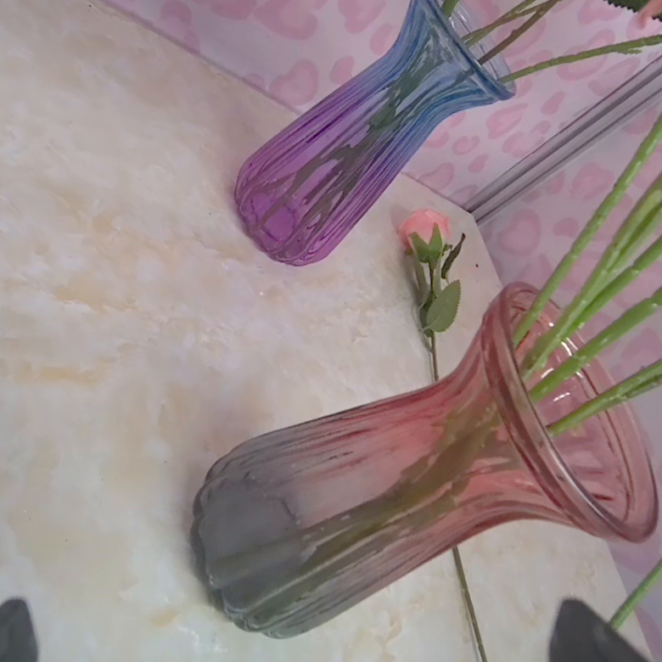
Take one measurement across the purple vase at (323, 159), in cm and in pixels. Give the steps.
Real size ≈ 21.5 cm
Edge pixels: (243, 229), (462, 39)
Apparent size = √((462 − 243)² + (229 − 39)²) = 290 px
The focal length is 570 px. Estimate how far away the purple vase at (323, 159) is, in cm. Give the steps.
Depth = focal length × real size / apparent size = 570 × 21.5 / 290 = 42.3 cm
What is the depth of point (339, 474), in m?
0.269
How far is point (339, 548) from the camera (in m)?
0.268
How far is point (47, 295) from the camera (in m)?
0.338
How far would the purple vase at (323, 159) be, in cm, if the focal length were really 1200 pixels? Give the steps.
Depth = focal length × real size / apparent size = 1200 × 21.5 / 290 = 89.0 cm
